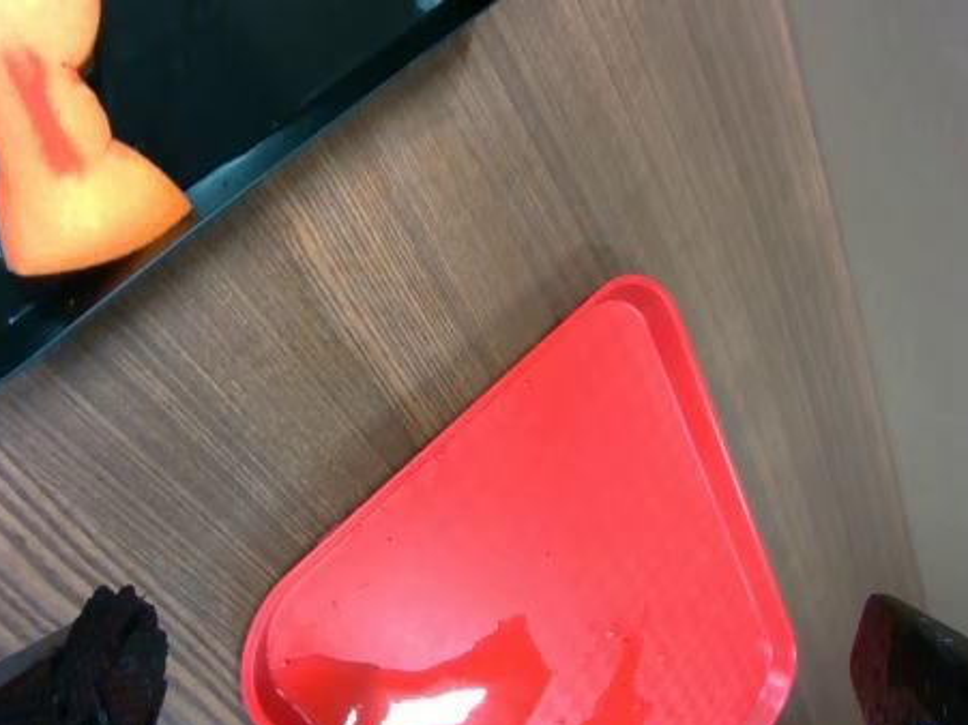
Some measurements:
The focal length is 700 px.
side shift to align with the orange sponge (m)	0.123 to the left
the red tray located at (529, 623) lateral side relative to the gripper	right
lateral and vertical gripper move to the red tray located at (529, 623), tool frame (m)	0.012 to the right / 0.215 down
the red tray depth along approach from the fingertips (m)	0.219
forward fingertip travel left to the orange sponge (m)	0.135
